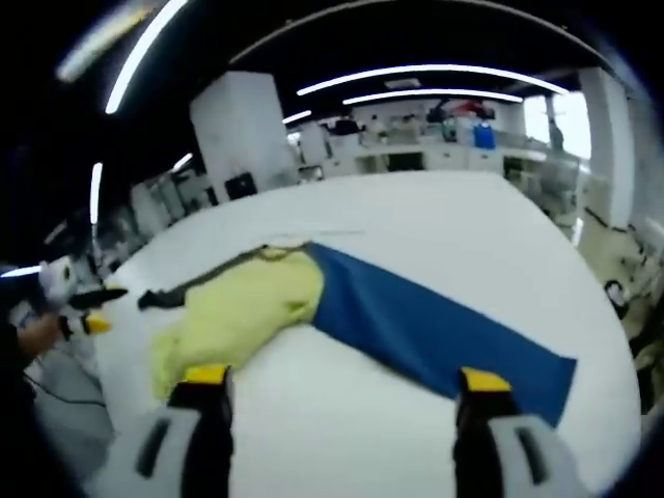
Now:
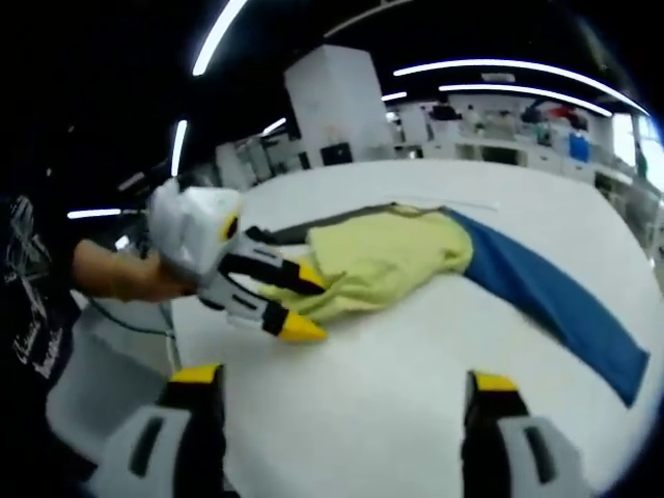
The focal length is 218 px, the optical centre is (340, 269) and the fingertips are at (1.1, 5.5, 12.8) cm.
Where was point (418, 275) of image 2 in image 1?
[258, 334]
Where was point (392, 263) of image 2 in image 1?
[236, 323]
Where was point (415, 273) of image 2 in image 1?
[254, 333]
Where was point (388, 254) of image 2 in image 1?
[238, 312]
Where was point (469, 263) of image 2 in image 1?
[316, 310]
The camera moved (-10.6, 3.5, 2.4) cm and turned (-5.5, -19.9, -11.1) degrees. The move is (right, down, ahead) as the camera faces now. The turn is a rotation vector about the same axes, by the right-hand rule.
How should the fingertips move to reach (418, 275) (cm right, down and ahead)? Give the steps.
Match in image 1: (258, 334)
Lens distortion: too large to triangulate
Depth by eye: about 23.5 cm
Right of the camera: about 8.8 cm
Down from the camera: about 0.7 cm
Offset = (right, down, depth) - fingertips = (8.8, 0.7, 23.5) - (1.1, 5.5, 12.8) = (7.7, -4.8, 10.7) cm
If I closed now, would that point be between the fingertips? no
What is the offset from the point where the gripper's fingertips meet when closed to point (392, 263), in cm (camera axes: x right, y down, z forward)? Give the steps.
Match in image 1: (236, 323)
Lens distortion: too large to triangulate
Depth by eye: about 24.9 cm
Right of the camera: about 6.1 cm
Down from the camera: about -0.7 cm
Offset = (right, down, depth) - fingertips = (6.1, -0.7, 24.9) - (1.1, 5.5, 12.8) = (5.0, -6.2, 12.1) cm
If I closed now, would that point be between the fingertips? no
